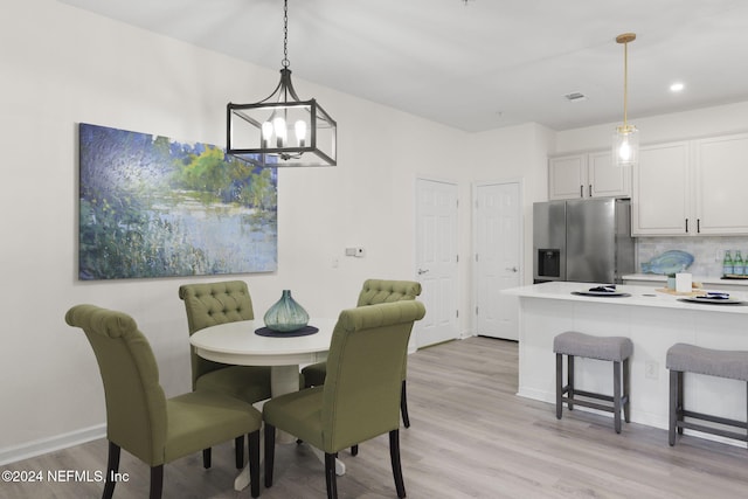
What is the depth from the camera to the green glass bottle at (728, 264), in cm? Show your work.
Edges: (728, 250), (728, 275)
Actual span across the view ≈ 25.2 cm
Span in the image = 275 - 250 = 25 px
Focal length ≈ 470 px
Distance from the camera = focal length * actual span / span in the image = 470 * 25.2 / 25 = 473.8 cm
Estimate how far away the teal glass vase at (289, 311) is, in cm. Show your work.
Edges: (291, 293), (264, 326)
Actual span across the view ≈ 23.0 cm
Span in the image = sqrt((291 - 264)^2 + (326 - 293)^2) = 43 px
Distance from the camera = focal length * actual span / span in the image = 470 * 23.0 / 43 = 251.4 cm
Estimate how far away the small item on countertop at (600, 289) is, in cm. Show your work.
Edges: (588, 289), (616, 288)
Actual span across the view ≈ 21.0 cm
Span in the image = sqrt((616 - 588)^2 + (289 - 288)^2) = 28 px
Distance from the camera = focal length * actual span / span in the image = 470 * 21.0 / 28 = 352.5 cm
